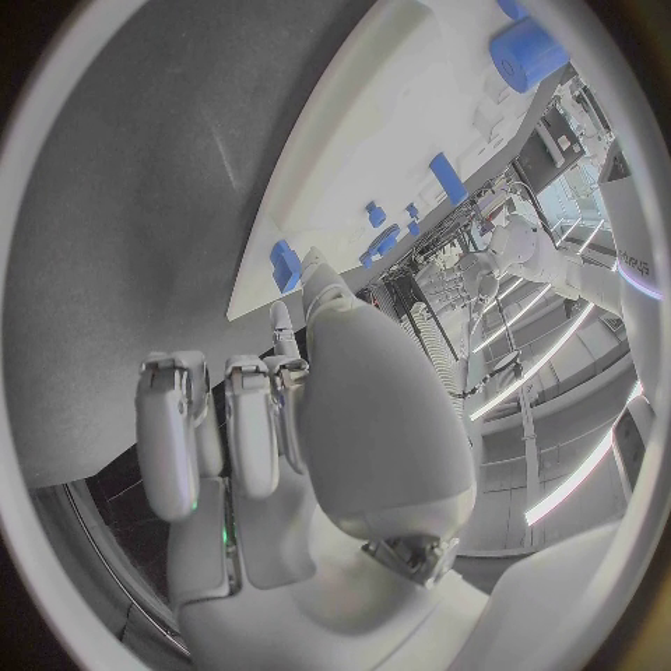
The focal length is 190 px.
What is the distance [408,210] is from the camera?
0.777 feet

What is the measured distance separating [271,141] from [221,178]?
2.6 cm

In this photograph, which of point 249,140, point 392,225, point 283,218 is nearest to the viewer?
point 249,140

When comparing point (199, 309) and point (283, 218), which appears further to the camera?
point (199, 309)

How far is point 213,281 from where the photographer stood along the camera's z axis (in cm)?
12.1

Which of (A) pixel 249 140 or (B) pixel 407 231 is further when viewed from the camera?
(B) pixel 407 231

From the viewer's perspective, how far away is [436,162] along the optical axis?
0.12 metres

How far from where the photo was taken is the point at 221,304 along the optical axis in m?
0.15

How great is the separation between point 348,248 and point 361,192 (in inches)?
5.14

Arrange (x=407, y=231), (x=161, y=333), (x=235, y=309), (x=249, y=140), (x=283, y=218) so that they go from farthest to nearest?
1. (x=407, y=231)
2. (x=235, y=309)
3. (x=161, y=333)
4. (x=283, y=218)
5. (x=249, y=140)

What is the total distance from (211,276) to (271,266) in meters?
0.05

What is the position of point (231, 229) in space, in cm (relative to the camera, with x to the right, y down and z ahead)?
(-5.8, -5.0, 9.6)

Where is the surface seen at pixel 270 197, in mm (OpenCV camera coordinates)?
(-31, -58, 87)

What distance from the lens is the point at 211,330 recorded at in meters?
0.18

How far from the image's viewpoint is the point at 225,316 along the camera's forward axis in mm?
179

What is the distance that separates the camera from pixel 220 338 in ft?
0.70

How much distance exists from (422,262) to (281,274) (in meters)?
0.91

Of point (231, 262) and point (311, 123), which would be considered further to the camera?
point (231, 262)

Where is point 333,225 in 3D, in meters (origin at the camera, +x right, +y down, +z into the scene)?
(0.003, -0.065, 0.130)

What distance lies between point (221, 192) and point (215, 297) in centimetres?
8.6

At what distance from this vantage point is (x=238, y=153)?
61 mm

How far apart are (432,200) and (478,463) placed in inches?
132.70

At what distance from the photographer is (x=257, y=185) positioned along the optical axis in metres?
0.08
